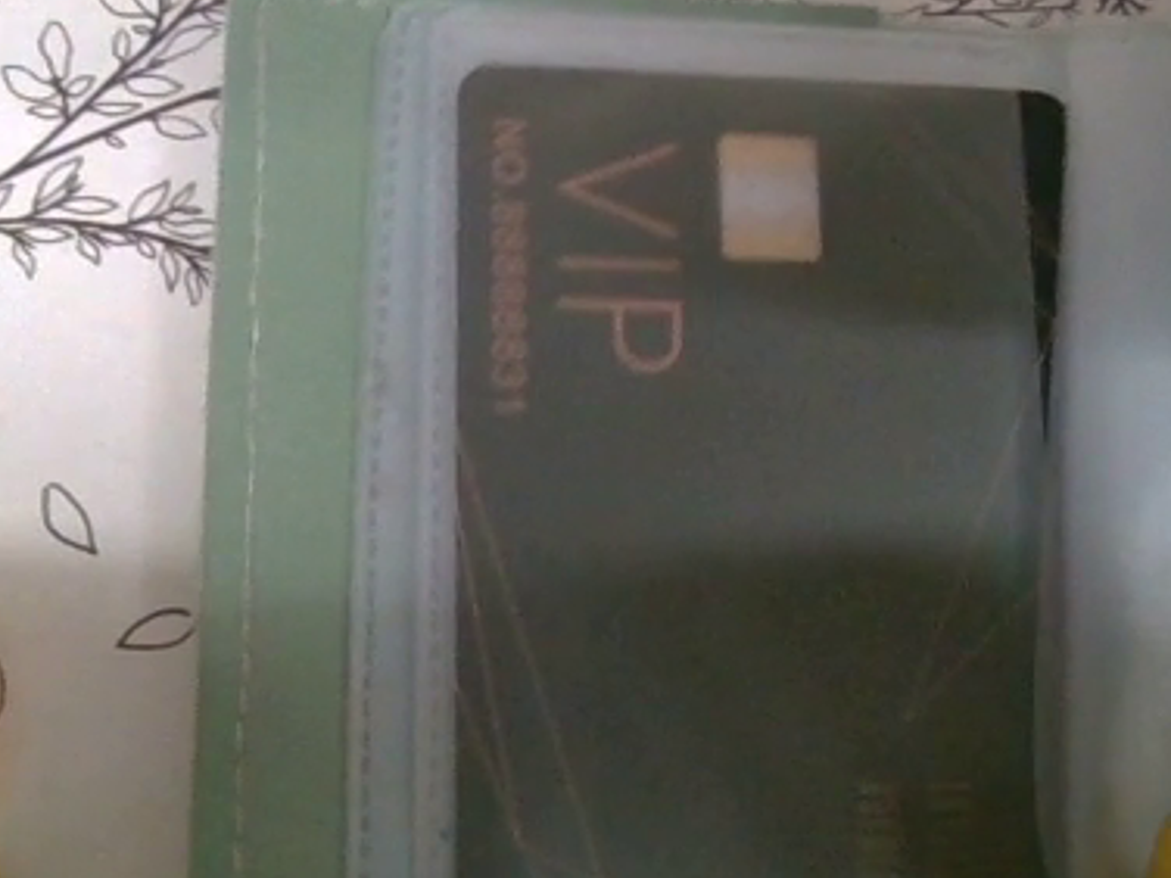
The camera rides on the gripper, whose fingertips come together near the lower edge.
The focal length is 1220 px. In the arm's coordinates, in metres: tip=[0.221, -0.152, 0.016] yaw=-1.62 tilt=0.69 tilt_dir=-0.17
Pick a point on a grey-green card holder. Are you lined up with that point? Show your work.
Grey-green card holder: pixel (281, 618)
Spot straight below the gripper: (569, 875)
Gap right in the picture ≈ -0.022 m
Gap up in the picture ≈ 0.019 m
Picture right, in the arm's axes = (cos(yaw), sin(yaw)) = (cos(-1.62), sin(-1.62)) = (-0.049, -0.999)
Picture up, in the arm's axes = (-sin(yaw), cos(yaw)) = (0.999, -0.049)
Move = gap right * picture right + gap up * picture up = -0.022 * (-0.049, -0.999) + 0.019 * (0.999, -0.049) = (0.020, 0.021) m
New position = tip + move = (0.221, -0.152) + (0.020, 0.021) = (0.241, -0.131) m
Distance to move = sqrt(0.020^2 + 0.021^2) = 0.029 m
Lined up (within 0.02 m)? 0.029 >= 0.02, so no
